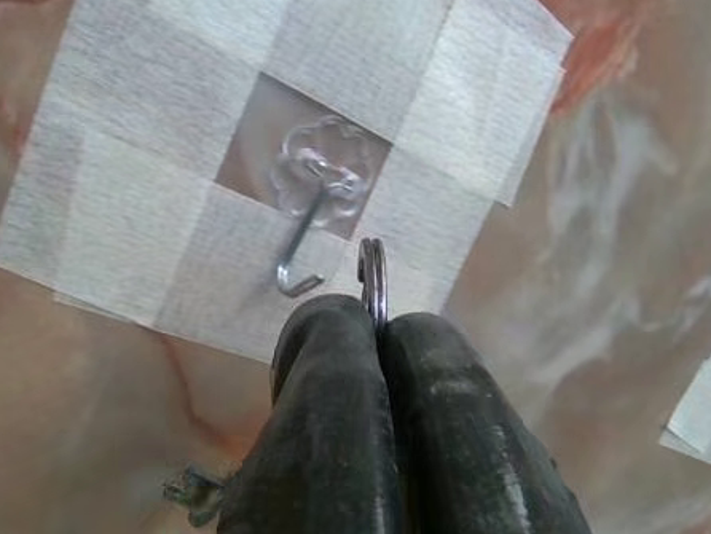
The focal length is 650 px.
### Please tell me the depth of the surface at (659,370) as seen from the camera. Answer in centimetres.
Its depth is about 21.2 cm.

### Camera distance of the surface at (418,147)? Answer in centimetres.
14.2 cm from the camera.

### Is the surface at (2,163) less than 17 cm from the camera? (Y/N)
Y

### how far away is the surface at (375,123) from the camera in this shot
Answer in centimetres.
About 13.6 cm.

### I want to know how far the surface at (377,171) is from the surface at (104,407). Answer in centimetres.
My estimate is 7.7 cm.

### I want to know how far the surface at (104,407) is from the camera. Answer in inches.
5.2 in.

